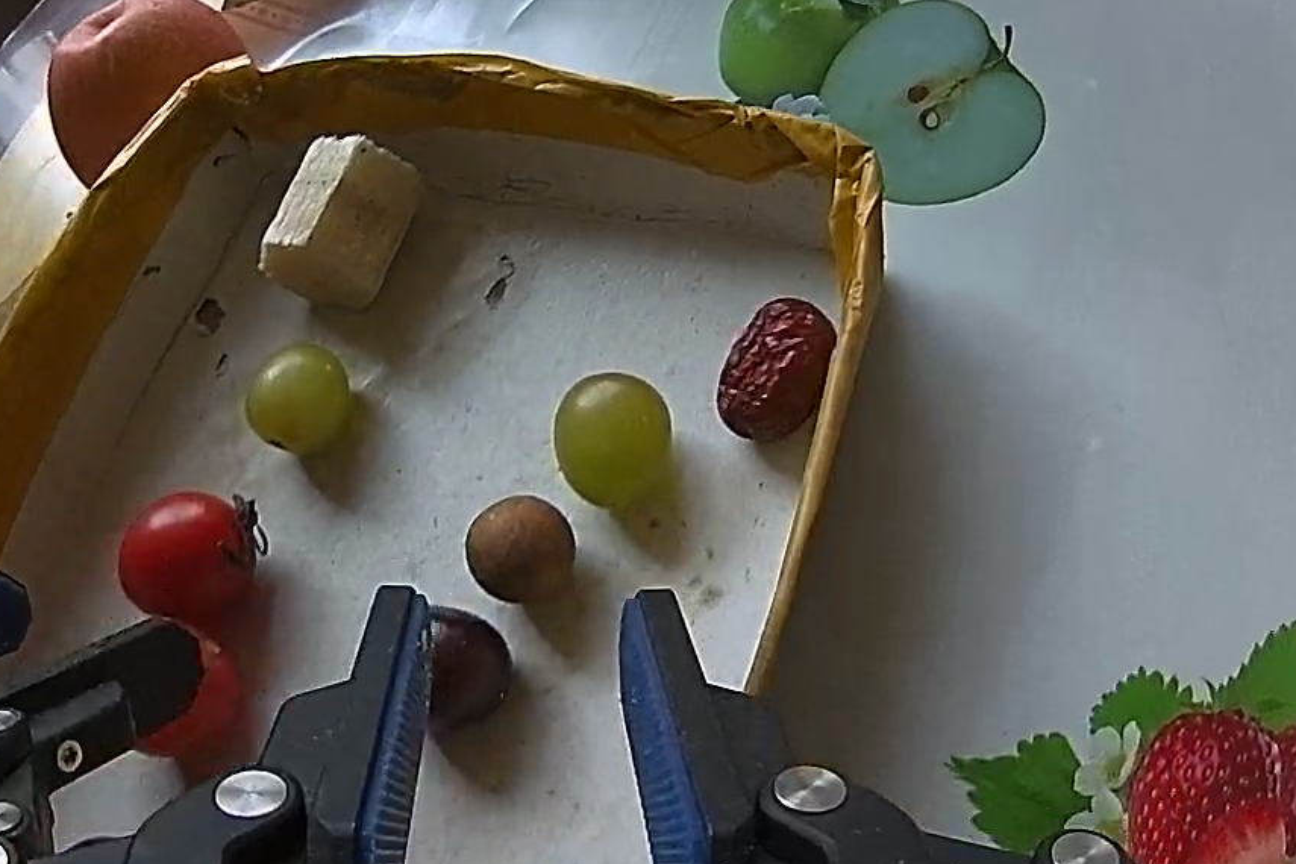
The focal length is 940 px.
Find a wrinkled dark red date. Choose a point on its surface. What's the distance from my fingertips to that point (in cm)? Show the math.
Where the fingertips would meet: at (519, 632), depth ~ 12.9 cm
Wrinkled dark red date: at (770, 388), depth ~ 17.6 cm
Ahead = object depth - fingertip depth = 17.6 - 12.9 = 4.7 cm
Right of the fingertips ~ 4.9 cm
Down from the fingertips ~ -3.4 cm
Straight-line distance = sqrt(ahead**2 + right**2 + down**2) = sqrt(4.7**2 + 4.9**2 + (-3.4)**2) = 7.6 cm
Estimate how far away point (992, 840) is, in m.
0.137
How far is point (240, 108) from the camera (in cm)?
24.1
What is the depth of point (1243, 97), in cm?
16.8
